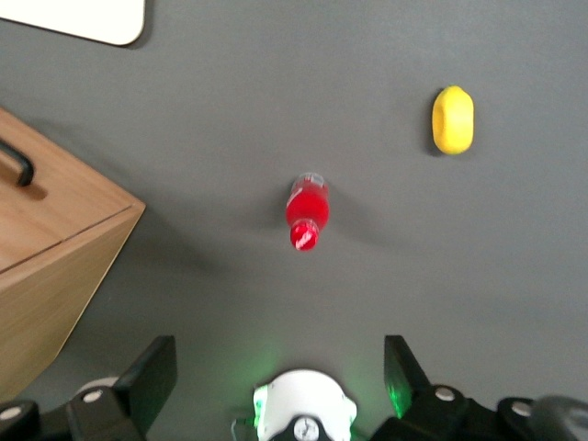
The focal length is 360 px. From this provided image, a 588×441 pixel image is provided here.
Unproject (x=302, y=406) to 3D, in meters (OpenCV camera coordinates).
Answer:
(0.007, 0.299, 0.567)

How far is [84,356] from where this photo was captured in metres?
0.642

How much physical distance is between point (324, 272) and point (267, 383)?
0.249m

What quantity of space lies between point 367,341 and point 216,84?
0.469 m

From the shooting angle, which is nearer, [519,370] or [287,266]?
[287,266]

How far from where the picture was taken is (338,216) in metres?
0.532

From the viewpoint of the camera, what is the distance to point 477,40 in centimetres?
44.6

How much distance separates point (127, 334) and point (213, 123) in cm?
40.5

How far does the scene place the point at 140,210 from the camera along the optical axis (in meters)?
0.524

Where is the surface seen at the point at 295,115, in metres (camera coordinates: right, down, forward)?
(-0.004, -0.145, 0.486)

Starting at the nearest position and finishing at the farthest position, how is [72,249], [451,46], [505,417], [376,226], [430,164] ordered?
[505,417], [72,249], [451,46], [430,164], [376,226]

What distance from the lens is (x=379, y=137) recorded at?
491mm

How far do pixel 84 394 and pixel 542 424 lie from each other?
11.7 centimetres

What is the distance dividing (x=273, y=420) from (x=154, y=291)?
285mm

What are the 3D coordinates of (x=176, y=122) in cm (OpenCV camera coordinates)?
(-17.1, -13.8, 49.7)

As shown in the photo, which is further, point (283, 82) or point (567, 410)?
point (283, 82)

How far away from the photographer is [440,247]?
1.777 feet

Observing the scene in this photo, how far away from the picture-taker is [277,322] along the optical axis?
59.8 cm

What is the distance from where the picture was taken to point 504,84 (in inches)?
18.17

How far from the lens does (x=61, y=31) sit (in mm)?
462

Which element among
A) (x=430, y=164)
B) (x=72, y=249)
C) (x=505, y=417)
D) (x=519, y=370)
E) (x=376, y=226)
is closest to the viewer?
(x=505, y=417)

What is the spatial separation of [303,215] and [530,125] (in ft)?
1.141

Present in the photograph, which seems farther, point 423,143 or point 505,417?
point 423,143
